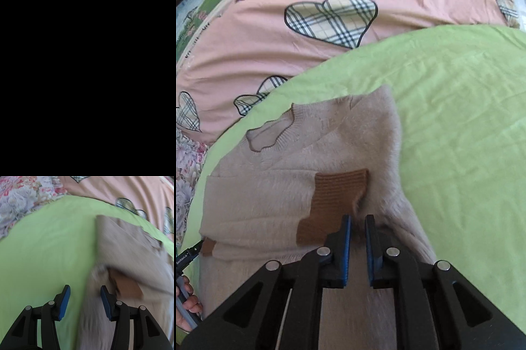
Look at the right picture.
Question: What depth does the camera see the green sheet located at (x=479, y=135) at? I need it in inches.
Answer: Close to 5.1 in.

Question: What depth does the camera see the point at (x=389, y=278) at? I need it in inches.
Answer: Close to 2.5 in.

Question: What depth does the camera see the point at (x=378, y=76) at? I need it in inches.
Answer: Close to 9.8 in.

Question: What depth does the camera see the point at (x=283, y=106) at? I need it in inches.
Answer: Close to 13.1 in.

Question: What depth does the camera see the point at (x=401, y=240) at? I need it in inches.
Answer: Close to 4.1 in.

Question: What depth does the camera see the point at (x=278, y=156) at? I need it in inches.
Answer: Close to 9.9 in.

